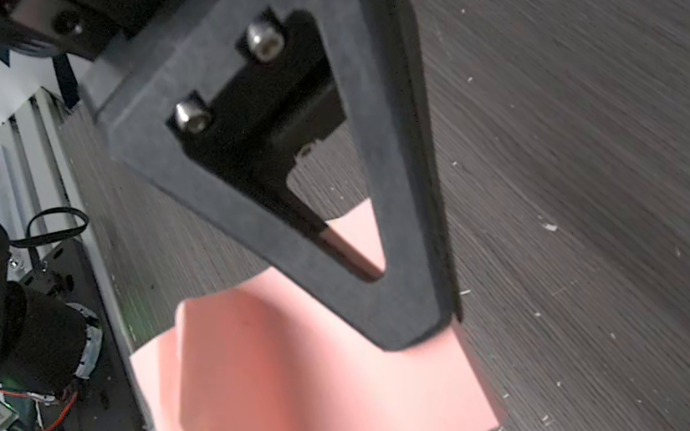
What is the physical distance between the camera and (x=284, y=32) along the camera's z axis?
116mm

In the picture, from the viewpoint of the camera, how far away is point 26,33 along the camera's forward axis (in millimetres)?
119

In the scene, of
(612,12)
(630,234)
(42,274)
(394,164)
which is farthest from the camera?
(42,274)

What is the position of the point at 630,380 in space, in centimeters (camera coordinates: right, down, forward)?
(13.2, 7.2, 25.0)

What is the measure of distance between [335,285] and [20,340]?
31.6 cm

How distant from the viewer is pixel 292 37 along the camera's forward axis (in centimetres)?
11.8

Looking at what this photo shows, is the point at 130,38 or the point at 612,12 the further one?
the point at 612,12

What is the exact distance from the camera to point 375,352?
0.116 metres

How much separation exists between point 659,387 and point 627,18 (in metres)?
0.204

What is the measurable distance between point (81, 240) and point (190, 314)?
39.9 cm

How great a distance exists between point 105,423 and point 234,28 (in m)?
0.331

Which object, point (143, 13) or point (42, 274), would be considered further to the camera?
point (42, 274)

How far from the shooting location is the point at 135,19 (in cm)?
12.1

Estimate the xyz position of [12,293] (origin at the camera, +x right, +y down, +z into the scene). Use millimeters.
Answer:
(-216, 50, 367)

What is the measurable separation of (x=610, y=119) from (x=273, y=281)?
0.844 ft

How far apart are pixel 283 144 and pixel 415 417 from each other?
73 millimetres

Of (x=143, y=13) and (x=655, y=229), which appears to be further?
(x=655, y=229)

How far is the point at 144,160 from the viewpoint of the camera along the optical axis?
0.123m

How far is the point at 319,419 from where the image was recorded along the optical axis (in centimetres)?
11.9

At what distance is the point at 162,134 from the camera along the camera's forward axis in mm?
121

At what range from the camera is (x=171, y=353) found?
0.125 metres

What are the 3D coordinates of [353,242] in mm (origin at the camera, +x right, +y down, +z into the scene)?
(2, 6, 120)

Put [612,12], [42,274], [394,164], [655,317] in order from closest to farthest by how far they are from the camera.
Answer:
1. [394,164]
2. [655,317]
3. [612,12]
4. [42,274]
